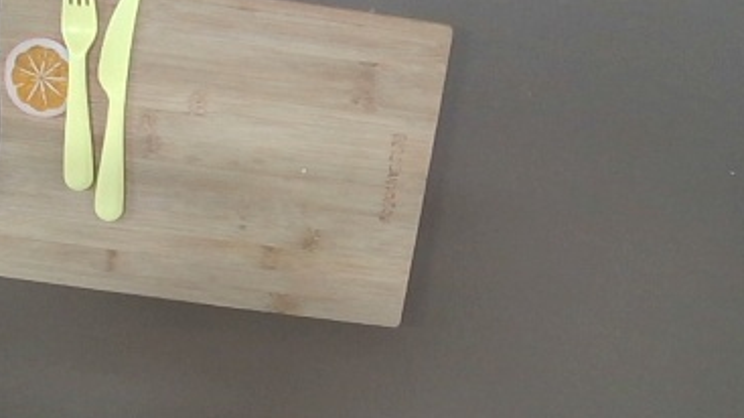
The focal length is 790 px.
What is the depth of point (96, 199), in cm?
60.1
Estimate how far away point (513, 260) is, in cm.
62.5
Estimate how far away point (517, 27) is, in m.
0.584
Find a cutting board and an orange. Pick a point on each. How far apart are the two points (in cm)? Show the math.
Cutting board: at (282, 118), depth ≈ 58.8 cm
Orange: at (35, 76), depth ≈ 57.7 cm
Gap in the image plane ≈ 18.5 cm
Depth gap = 58.8 − 57.7 = 1.1 cm
Distance = √(gap in the image plane² + depth gap²) = √(18.5² + 1.1²) = 18.5 cm
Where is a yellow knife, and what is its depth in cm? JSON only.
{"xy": [116, 51], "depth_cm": 57.4}
